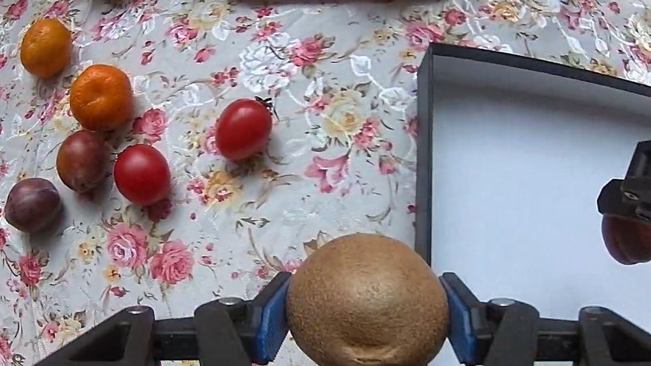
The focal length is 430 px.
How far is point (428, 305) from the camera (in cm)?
11.1
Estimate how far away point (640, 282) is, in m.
0.259
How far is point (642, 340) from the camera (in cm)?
7.4
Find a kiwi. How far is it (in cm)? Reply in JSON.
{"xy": [367, 309], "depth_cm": 10.5}
